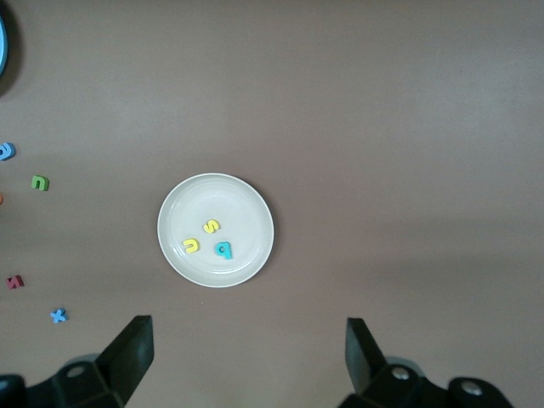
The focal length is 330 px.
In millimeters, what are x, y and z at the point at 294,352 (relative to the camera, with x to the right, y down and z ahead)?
(38, 271, 605)

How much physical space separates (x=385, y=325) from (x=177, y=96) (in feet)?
1.762

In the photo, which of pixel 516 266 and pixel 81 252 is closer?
pixel 516 266

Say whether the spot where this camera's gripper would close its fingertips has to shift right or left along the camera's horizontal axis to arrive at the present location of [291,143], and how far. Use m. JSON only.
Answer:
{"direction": "right", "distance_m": 0.039}

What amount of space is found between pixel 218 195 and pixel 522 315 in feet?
1.864

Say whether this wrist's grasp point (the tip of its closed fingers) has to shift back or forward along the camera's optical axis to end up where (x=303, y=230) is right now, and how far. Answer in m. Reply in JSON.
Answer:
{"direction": "forward", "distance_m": 0.405}

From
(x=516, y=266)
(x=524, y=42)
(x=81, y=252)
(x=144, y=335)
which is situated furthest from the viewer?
(x=81, y=252)

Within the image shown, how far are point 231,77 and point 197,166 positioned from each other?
0.157 meters

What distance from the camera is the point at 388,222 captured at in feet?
1.830

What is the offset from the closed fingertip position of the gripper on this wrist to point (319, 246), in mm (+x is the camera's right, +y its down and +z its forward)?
(89, 11, 407)

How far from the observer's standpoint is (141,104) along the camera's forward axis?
1.813ft

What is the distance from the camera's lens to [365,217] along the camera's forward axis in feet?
1.833

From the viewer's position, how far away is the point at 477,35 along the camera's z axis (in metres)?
0.507

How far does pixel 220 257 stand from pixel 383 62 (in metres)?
0.421

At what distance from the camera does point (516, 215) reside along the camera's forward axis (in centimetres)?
54.3

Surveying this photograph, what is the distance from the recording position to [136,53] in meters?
0.540

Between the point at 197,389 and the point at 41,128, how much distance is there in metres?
0.557

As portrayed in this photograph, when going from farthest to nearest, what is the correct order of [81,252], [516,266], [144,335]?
[81,252], [516,266], [144,335]

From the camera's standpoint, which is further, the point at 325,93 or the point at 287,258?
the point at 287,258

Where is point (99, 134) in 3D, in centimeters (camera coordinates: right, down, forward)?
(-30.1, -12.2, 56.4)

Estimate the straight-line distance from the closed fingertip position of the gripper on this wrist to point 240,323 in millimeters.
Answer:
469

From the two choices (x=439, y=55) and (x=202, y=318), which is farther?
(x=202, y=318)

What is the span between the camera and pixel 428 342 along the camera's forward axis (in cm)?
58.5

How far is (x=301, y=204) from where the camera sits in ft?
1.844

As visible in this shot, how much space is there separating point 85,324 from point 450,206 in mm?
697

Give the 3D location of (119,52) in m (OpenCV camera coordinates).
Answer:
(-0.257, -0.254, 0.541)

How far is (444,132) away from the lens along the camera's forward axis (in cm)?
53.1
